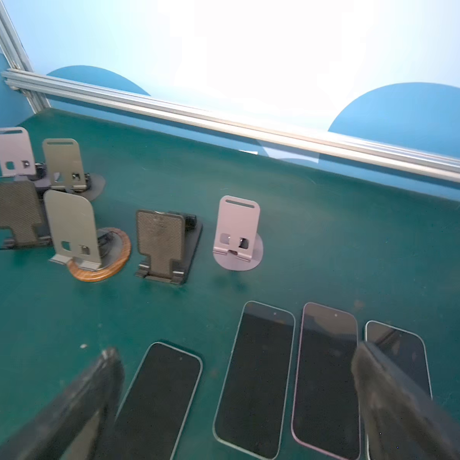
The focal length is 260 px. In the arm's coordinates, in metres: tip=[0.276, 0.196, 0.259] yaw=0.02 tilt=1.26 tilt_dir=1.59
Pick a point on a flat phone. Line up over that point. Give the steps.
Flat phone: pixel (255, 374)
Spot straight below the gripper: (224, 444)
Offset right in the picture ≈ 0.035 m
Offset up in the picture ≈ 0.059 m
Picture right, in the arm's axes = (cos(yaw), sin(yaw)) = (cos(0.02), sin(0.02)) = (1.000, 0.020)
Picture up, in the arm's axes = (-sin(yaw), cos(yaw)) = (-0.020, 1.000)
Move = offset right * picture right + offset up * picture up = 0.035 * (1.000, 0.020) + 0.059 * (-0.020, 1.000) = (0.034, 0.060) m
Goal = tip + move = (0.276, 0.196) + (0.034, 0.060) = (0.310, 0.256) m
Length of the move = sqrt(0.034^2 + 0.060^2) = 0.069 m
Lined up before the move (within 0.02 m)? 0.069 >= 0.02, so no
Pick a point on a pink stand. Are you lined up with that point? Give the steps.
Pink stand: pixel (237, 235)
Spot straight below the gripper: (224, 444)
Offset right in the picture ≈ 0.014 m
Offset up in the picture ≈ 0.209 m
Picture right, in the arm's axes = (cos(yaw), sin(yaw)) = (cos(0.02), sin(0.02)) = (1.000, 0.020)
Picture up, in the arm's axes = (-sin(yaw), cos(yaw)) = (-0.020, 1.000)
Move = offset right * picture right + offset up * picture up = 0.014 * (1.000, 0.020) + 0.209 * (-0.020, 1.000) = (0.010, 0.209) m
Goal = tip + move = (0.276, 0.196) + (0.010, 0.209) = (0.286, 0.405) m
Length of the move = sqrt(0.010^2 + 0.209^2) = 0.209 m
Lined up (within 0.02 m)? 0.209 >= 0.02, so no
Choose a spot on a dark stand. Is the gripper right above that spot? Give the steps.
Dark stand: pixel (161, 244)
Spot straight below the gripper: (224, 444)
Offset right in the picture ≈ -0.091 m
Offset up in the picture ≈ 0.192 m
Picture right, in the arm's axes = (cos(yaw), sin(yaw)) = (cos(0.02), sin(0.02)) = (1.000, 0.020)
Picture up, in the arm's axes = (-sin(yaw), cos(yaw)) = (-0.020, 1.000)
Move = offset right * picture right + offset up * picture up = -0.091 * (1.000, 0.020) + 0.192 * (-0.020, 1.000) = (-0.095, 0.190) m
Goal = tip + move = (0.276, 0.196) + (-0.095, 0.190) = (0.181, 0.386) m
Length of the move = sqrt((-0.095)^2 + 0.190^2) = 0.212 m
Lined up (within 0.02 m)? 0.212 >= 0.02, so no
